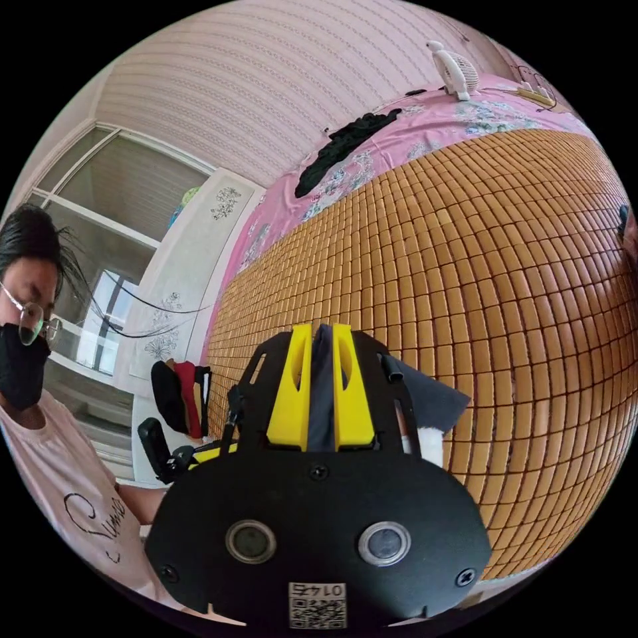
> Is the spot at [280, 400] more than 11 cm from where the picture was taken? Return JSON.
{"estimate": false}
> From this vantage point, how far off is the spot at [361, 167] (centimeters)? Return JSON.
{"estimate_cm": 52.8}
> need distance the spot at [241, 306] to the spot at [239, 233]
Report lengths in centimeters. Return JSON.
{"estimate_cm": 93.6}
> So is the spot at [224, 264] further from the camera than 80 cm, would you say? Return JSON.
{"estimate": true}
> What's the distance to the spot at [366, 392] from the camera position (centimeters)? Return JSON.
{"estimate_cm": 7.3}
> Let me know the depth of the spot at [239, 233]. Report lengths in centimeters. Return JSON.
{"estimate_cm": 138.7}
> In the actual world, the spot at [224, 264] is how far from the spot at [357, 215] (centimeters)? Return JSON.
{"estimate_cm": 119.4}
> Estimate how far from the lens the spot at [357, 215] is. Report lengths in centimeters. Return JSON.
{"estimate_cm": 44.4}
